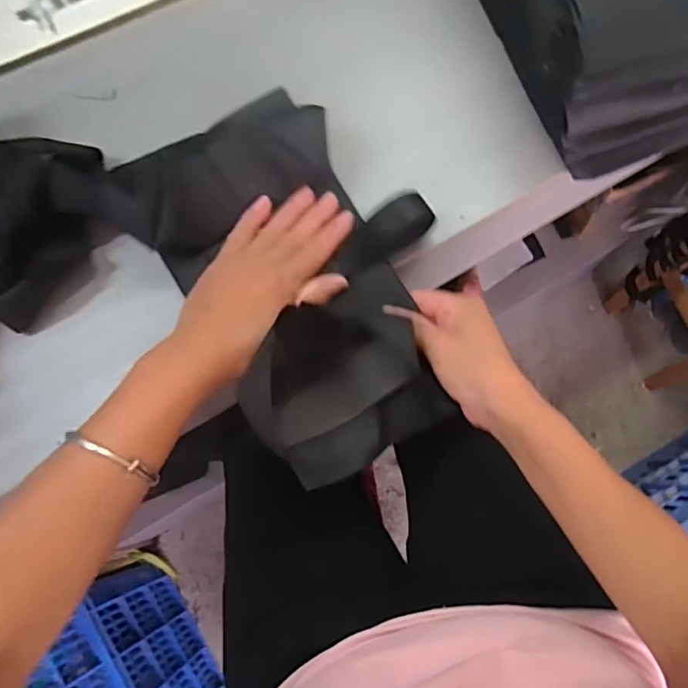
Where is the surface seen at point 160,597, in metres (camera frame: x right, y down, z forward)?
(-0.324, 0.474, 1.061)

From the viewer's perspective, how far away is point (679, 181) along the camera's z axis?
91.6 centimetres

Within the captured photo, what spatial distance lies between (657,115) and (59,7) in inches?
19.51

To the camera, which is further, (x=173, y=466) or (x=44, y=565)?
(x=173, y=466)

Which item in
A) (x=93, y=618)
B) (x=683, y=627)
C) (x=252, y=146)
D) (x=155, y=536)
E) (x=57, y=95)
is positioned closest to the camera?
(x=683, y=627)

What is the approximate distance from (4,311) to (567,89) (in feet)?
1.437

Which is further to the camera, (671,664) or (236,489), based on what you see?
(236,489)

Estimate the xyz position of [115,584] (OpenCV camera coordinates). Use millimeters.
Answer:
(-371, 414, 991)

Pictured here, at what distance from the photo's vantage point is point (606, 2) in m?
0.352

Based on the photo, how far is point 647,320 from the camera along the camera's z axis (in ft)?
3.617

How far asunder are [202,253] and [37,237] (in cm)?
10.7

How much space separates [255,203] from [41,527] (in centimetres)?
26.4

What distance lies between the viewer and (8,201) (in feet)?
1.426

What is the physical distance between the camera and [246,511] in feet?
1.764

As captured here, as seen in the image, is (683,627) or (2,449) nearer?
(683,627)

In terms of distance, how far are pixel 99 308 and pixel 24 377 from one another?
77mm

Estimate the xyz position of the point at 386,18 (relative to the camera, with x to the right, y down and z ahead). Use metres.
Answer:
(0.044, -0.276, 0.503)

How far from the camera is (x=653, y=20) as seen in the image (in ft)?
1.161

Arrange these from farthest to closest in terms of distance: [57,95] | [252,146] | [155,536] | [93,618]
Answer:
[155,536], [93,618], [57,95], [252,146]

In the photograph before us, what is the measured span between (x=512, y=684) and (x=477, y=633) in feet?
0.222

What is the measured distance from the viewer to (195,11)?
524mm

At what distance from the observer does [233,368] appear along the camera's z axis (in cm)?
41.0

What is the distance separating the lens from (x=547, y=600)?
45.4 centimetres
